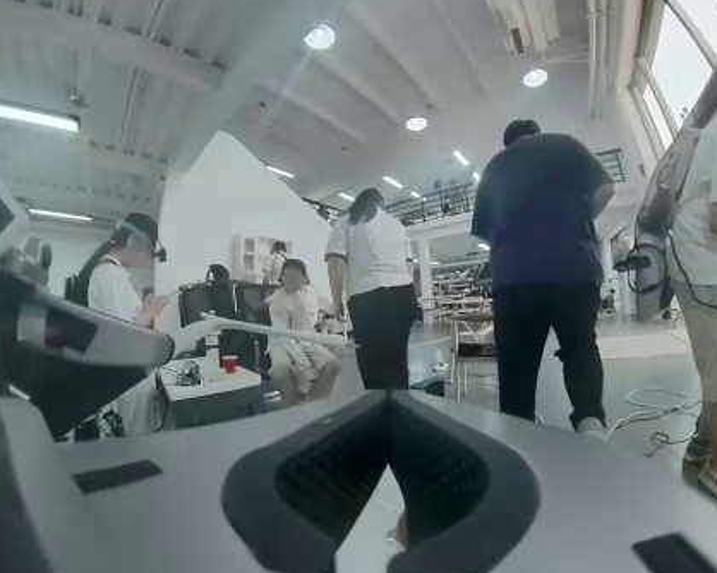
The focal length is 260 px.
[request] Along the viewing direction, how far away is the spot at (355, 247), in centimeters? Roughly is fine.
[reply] Somewhere near 135 centimeters.
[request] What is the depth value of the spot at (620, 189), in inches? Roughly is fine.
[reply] 126 inches or so.
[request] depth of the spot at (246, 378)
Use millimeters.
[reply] That's 1222 millimeters.
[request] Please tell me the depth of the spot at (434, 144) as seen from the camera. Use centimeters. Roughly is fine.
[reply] It's roughly 573 centimeters from the lens.
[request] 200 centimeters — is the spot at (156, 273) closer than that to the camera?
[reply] no
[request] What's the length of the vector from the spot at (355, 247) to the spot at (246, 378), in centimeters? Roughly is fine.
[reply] Straight line: 85 centimeters.
